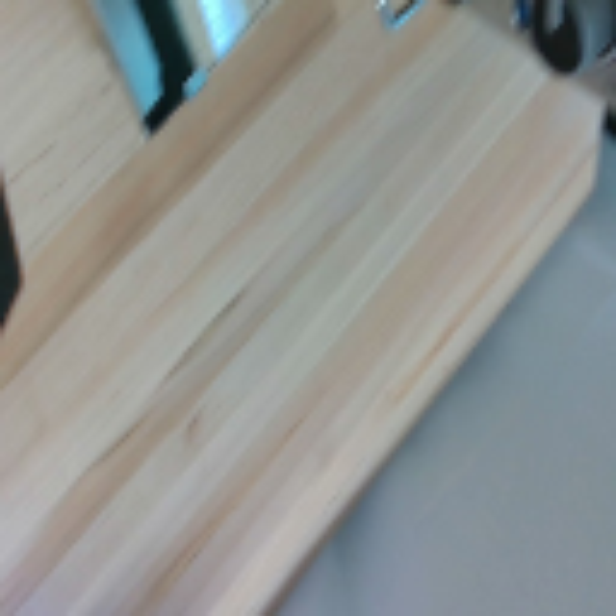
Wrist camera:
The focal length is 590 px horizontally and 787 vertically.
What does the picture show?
A blurry, tilted close-up of a pale wooden board with streaky grain beside a plain grey surface, with some dark and shiny objects partly visible along the top.

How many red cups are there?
None.

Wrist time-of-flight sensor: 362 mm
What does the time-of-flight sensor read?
The time-of-flight sensor reads 362 mm.

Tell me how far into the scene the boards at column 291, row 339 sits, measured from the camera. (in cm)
around 44.1 centimetres

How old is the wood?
Can't tell from a photo.

